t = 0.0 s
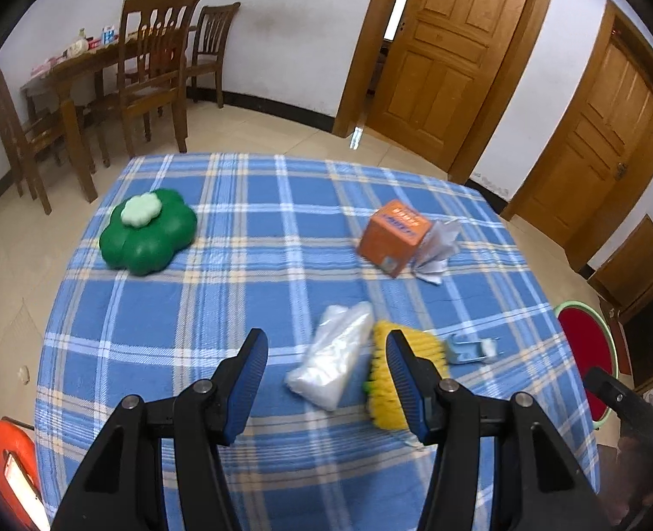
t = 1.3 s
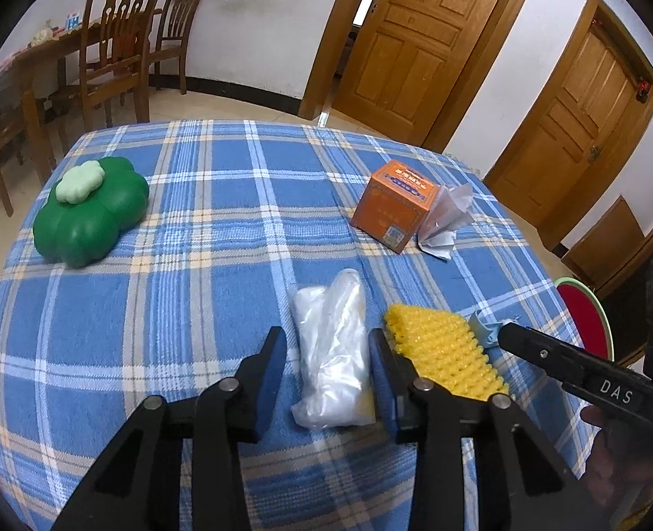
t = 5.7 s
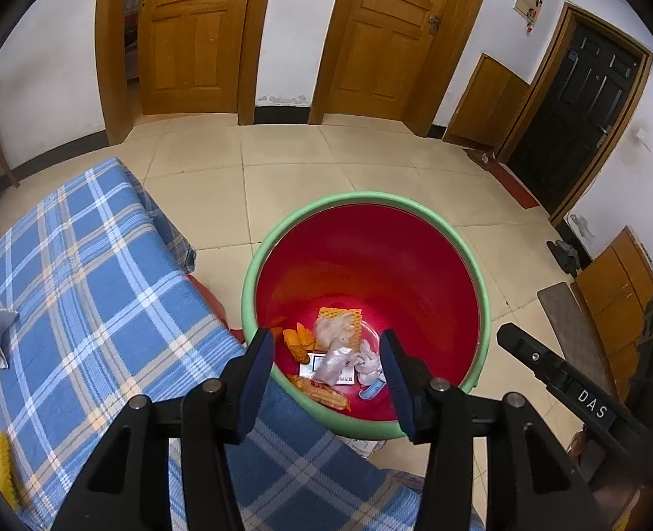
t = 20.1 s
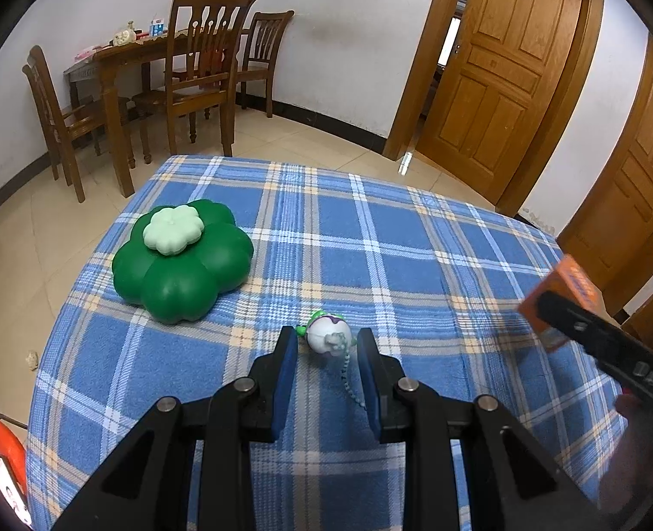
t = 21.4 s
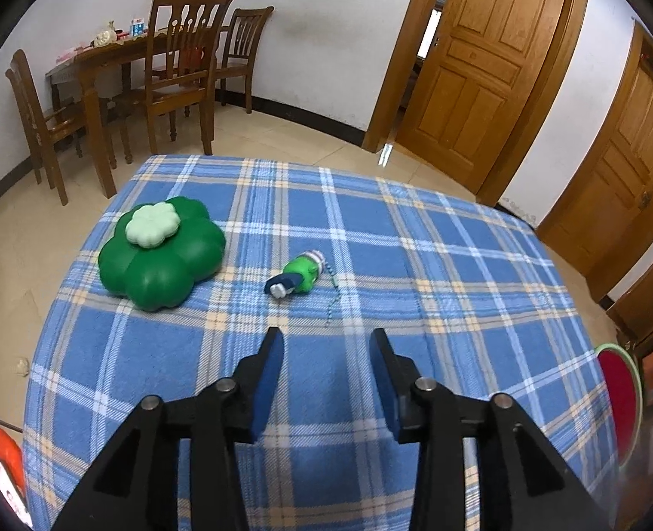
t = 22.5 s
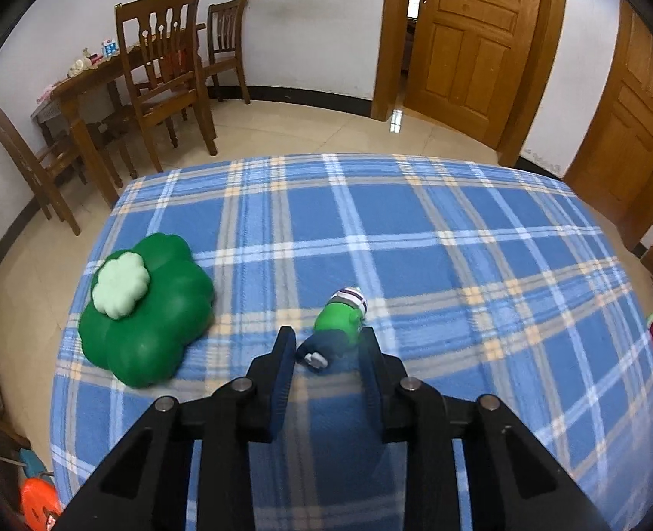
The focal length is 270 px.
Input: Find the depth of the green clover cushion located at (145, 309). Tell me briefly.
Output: Roughly 0.11 meters.
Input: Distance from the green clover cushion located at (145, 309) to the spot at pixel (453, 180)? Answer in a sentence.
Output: That's roughly 0.25 meters.
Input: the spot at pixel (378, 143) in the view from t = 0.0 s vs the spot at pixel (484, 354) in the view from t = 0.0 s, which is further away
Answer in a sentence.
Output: It would be the spot at pixel (378, 143) in the view from t = 0.0 s.
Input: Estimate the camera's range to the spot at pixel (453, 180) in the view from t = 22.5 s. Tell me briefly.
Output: Roughly 0.22 meters from the viewpoint.
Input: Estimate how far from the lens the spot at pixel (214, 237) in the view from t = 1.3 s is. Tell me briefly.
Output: Approximately 0.15 meters.
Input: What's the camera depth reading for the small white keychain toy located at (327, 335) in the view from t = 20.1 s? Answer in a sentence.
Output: It's about 0.11 meters away.
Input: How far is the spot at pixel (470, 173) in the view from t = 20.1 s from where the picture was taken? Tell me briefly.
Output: Looks like 1.64 meters.
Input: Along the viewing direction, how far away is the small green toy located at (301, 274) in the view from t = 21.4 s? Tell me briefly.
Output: Somewhere near 0.16 meters.
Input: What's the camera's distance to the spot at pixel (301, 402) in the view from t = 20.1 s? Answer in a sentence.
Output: The depth is 0.12 meters.
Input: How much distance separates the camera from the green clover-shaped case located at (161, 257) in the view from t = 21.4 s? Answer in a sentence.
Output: It's roughly 0.14 meters from the lens.
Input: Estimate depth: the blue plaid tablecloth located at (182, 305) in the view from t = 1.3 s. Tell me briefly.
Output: About 0.12 meters.
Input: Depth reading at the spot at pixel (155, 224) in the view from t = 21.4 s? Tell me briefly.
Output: Approximately 0.14 meters.
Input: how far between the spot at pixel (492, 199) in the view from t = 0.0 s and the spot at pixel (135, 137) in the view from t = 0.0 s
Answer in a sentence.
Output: I'd say 2.51 meters.
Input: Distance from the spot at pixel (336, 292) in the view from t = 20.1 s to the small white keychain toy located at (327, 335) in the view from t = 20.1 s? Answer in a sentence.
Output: That's roughly 0.06 meters.
